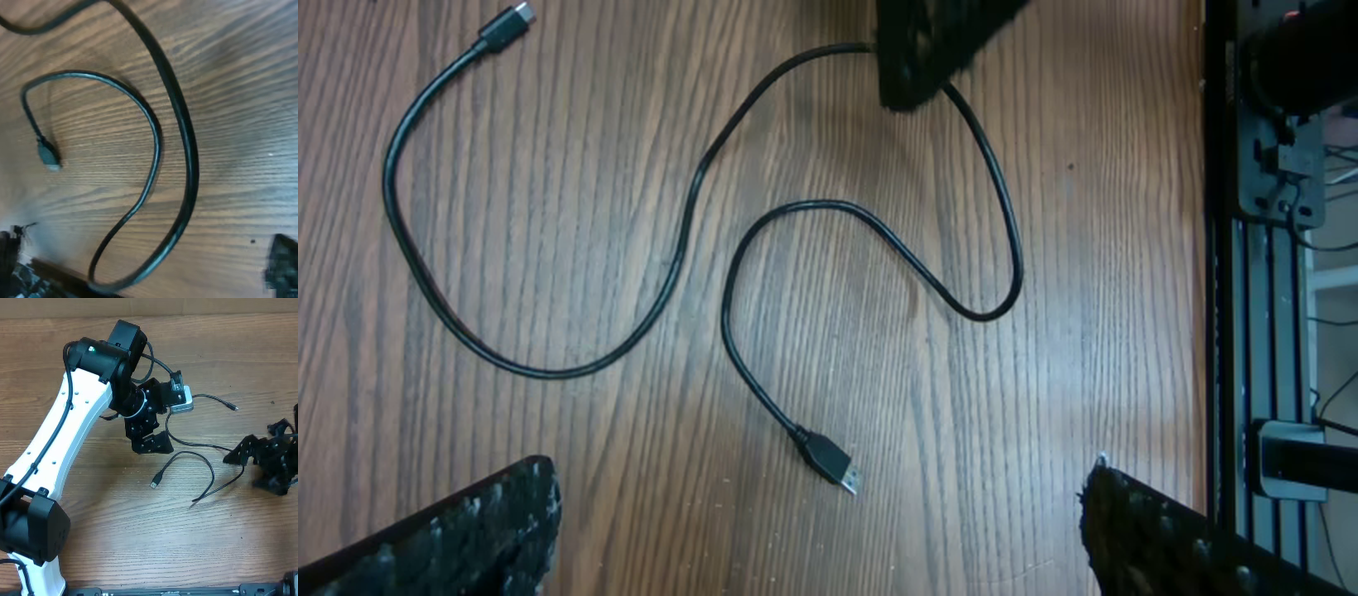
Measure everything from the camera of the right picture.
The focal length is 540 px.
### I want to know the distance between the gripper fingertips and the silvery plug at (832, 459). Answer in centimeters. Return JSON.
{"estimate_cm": 19.1}

